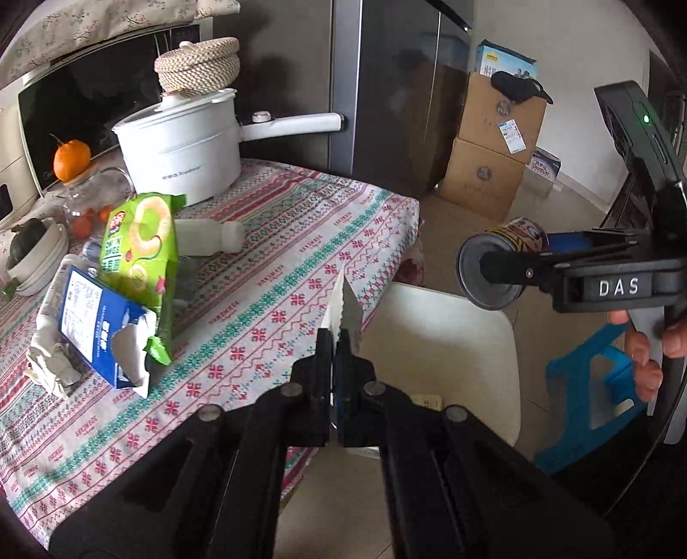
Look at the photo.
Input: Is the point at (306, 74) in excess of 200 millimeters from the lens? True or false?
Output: true
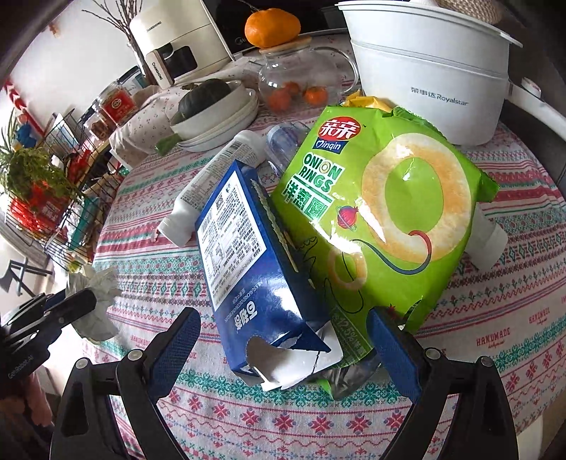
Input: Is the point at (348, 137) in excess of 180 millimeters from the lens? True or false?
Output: false
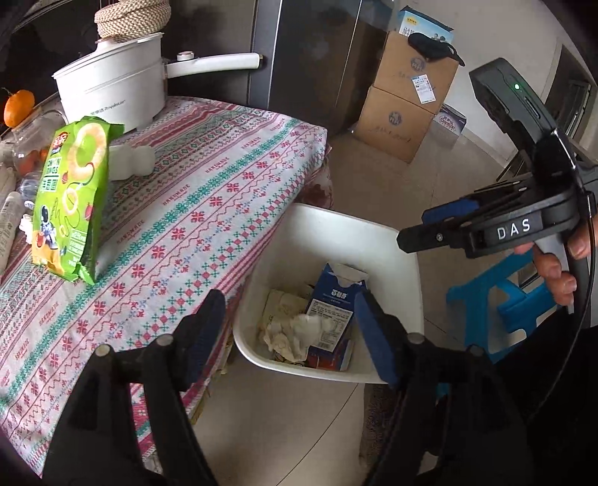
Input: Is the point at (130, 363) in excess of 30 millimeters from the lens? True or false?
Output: true
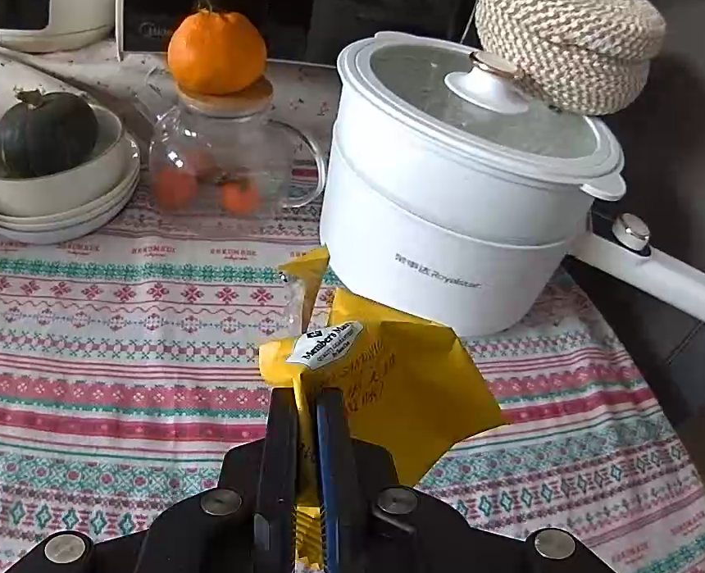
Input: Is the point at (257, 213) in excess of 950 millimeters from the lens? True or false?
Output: false
